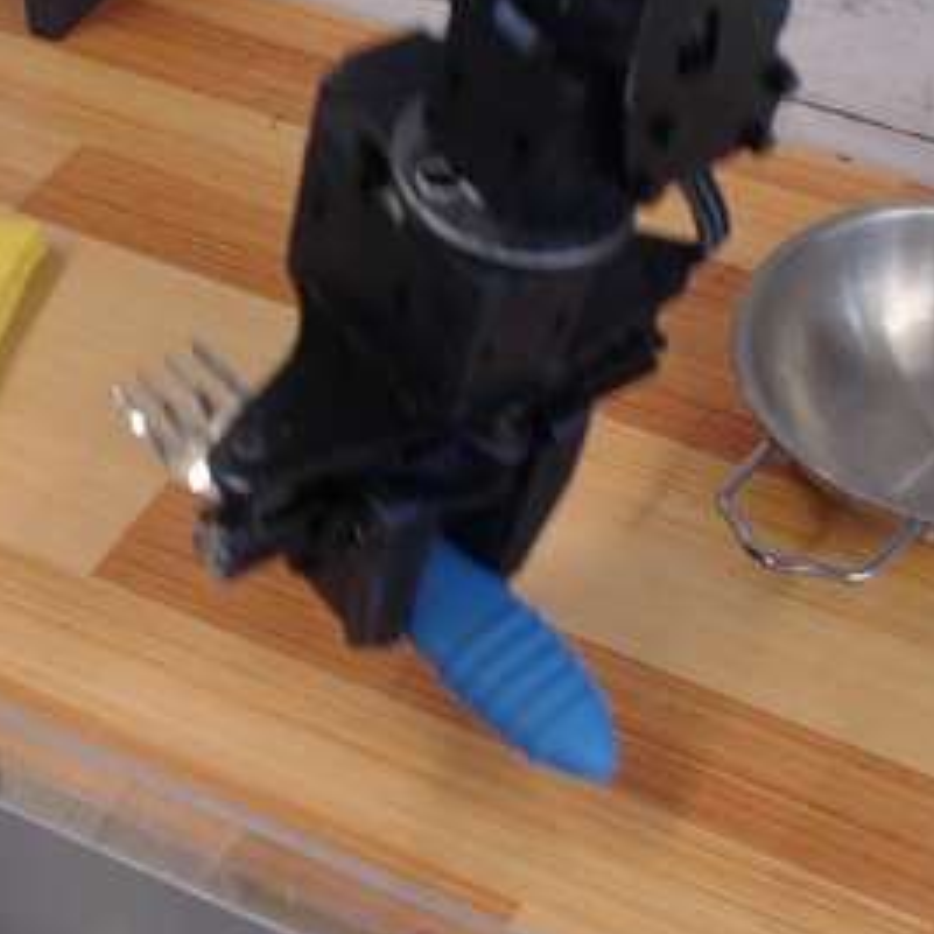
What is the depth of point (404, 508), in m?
0.36
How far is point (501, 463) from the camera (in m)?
0.40
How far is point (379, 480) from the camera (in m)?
0.36
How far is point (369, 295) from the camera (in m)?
0.36
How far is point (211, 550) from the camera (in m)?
0.36
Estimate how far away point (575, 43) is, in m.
0.30
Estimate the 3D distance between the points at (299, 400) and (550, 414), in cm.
5.4
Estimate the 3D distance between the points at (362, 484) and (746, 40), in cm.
10.4
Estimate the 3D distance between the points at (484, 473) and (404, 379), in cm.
5.0
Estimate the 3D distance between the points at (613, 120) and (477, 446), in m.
0.09
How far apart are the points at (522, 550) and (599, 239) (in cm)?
10.2
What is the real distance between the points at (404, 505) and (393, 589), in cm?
2.5
